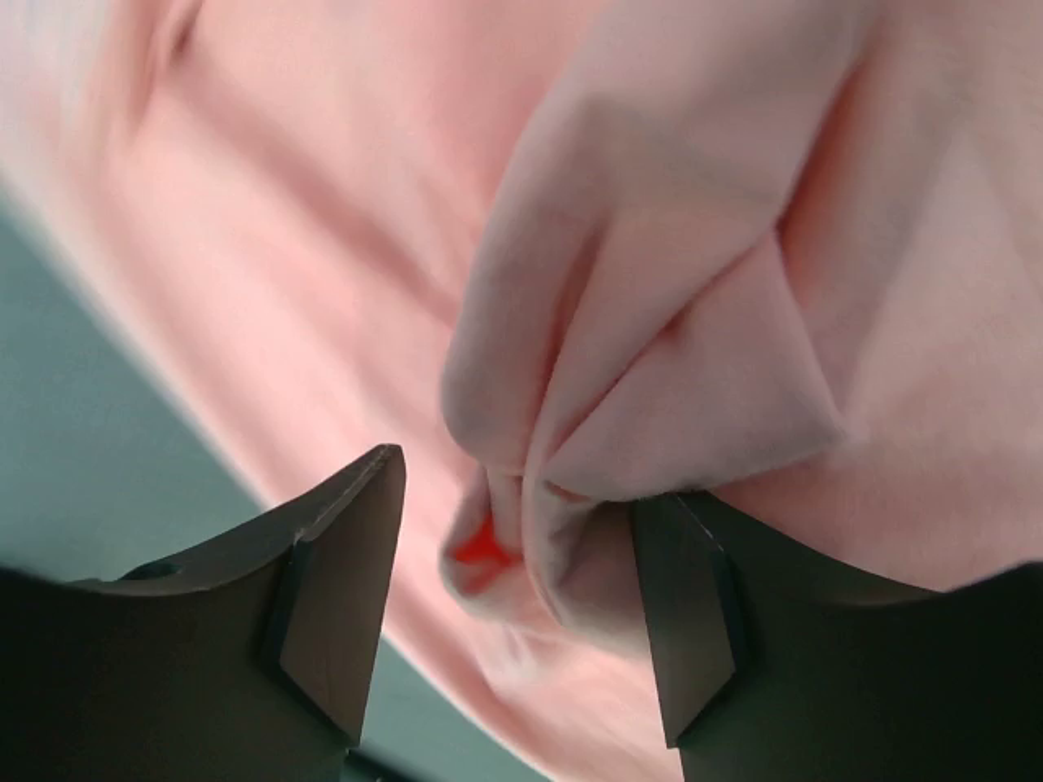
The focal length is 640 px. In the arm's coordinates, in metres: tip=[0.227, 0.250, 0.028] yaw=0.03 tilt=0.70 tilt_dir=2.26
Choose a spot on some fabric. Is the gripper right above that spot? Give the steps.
Fabric: at (696, 243)
Going straight down, the gripper lands at: (512, 467)
Error right in the picture: about 0.039 m
Error up in the picture: about 0.054 m
Picture right, in the arm's axes = (cos(yaw), sin(yaw)) = (cos(0.03), sin(0.03)) = (1.000, 0.030)
Picture up, in the arm's axes = (-sin(yaw), cos(yaw)) = (-0.030, 1.000)
Move = error right * picture right + error up * picture up = 0.039 * (1.000, 0.030) + 0.054 * (-0.030, 1.000) = (0.037, 0.055) m
Goal = tip + move = (0.227, 0.250) + (0.037, 0.055) = (0.264, 0.305) m
Distance to move = sqrt(0.037^2 + 0.055^2) = 0.066 m
Lined up (within 0.02 m)? 0.066 >= 0.02, so no
